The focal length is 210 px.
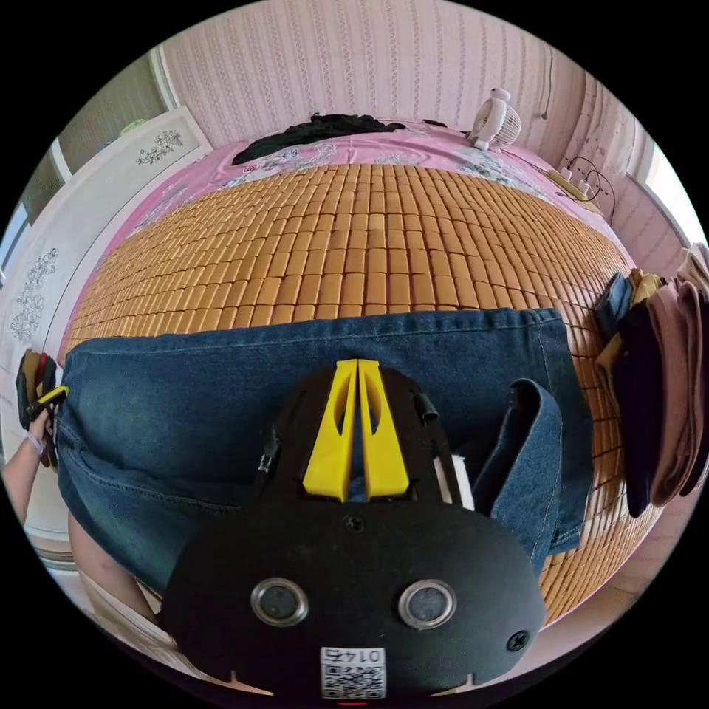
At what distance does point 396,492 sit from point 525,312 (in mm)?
209

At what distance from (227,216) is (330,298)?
1.013ft

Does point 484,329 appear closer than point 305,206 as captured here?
Yes

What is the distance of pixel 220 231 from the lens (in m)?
0.265

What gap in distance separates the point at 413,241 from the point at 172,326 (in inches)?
12.60

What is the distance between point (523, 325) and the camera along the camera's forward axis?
15.8 cm

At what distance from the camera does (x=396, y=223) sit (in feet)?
0.752

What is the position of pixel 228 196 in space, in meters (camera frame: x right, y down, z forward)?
(-0.290, -0.374, 0.326)

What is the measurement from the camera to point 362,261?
0.683 feet

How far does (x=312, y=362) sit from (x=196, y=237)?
1.181 feet

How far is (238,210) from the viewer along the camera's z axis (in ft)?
0.941

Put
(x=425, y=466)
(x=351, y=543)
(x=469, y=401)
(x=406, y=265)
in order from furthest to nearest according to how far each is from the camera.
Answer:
(x=406, y=265)
(x=469, y=401)
(x=425, y=466)
(x=351, y=543)

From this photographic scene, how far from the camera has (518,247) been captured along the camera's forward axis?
0.687 ft

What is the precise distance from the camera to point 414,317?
17.1cm

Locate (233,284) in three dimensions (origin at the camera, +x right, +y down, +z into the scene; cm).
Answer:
(-14.8, -9.2, 21.4)

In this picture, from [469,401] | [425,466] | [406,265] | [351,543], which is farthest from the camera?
[406,265]

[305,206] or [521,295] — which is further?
[305,206]

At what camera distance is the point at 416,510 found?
1.79 inches

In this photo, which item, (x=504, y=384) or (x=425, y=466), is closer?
(x=425, y=466)

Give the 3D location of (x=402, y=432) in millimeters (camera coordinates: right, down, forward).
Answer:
(17, 27, 75)

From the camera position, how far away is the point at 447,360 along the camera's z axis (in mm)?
157

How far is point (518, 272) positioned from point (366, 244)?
0.189 metres

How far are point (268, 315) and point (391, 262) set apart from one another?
5.47 inches
